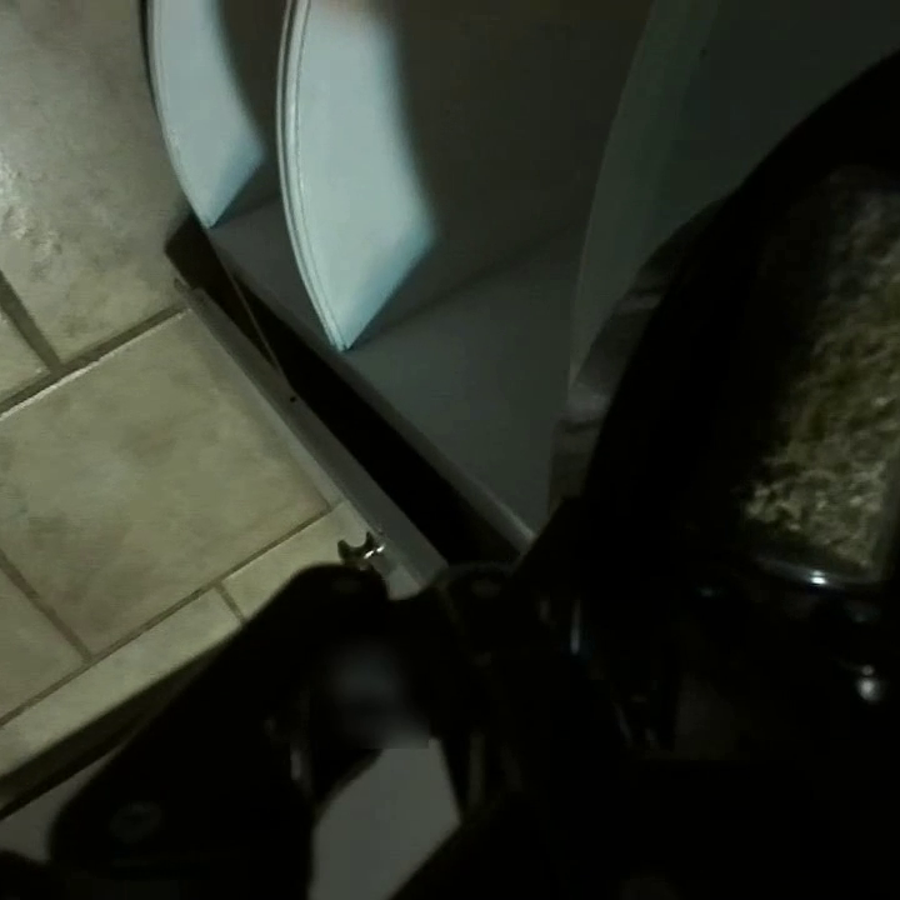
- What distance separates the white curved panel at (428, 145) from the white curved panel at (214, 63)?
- approx. 10.7 inches
